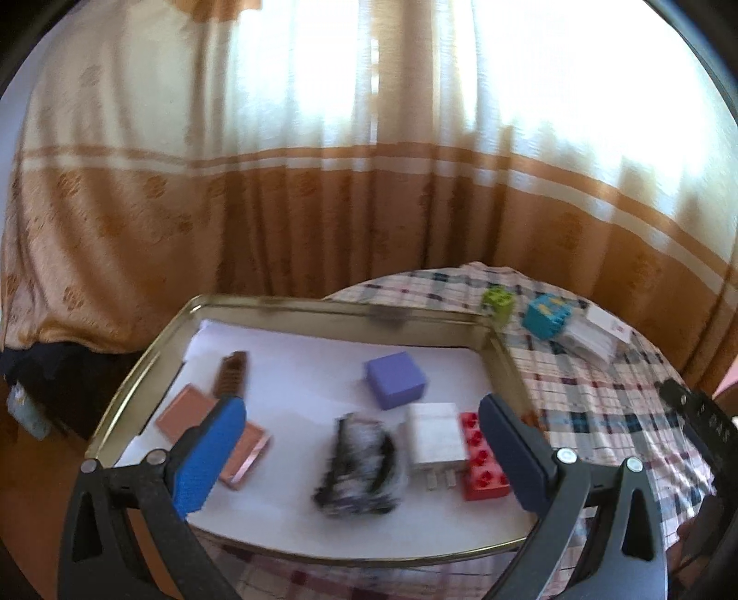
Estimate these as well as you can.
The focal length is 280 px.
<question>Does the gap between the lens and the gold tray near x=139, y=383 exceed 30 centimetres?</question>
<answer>No</answer>
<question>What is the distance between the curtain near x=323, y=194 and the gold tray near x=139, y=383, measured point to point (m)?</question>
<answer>Approximately 0.674 metres.</answer>
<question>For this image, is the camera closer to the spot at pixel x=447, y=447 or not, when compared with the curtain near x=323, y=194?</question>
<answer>Yes</answer>
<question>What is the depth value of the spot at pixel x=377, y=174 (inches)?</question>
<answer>It's 23.2 inches away.</answer>
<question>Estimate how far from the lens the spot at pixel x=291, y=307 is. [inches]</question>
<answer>Approximately 9.9 inches.</answer>
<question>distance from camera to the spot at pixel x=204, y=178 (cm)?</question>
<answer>That's 85.3 centimetres.</answer>
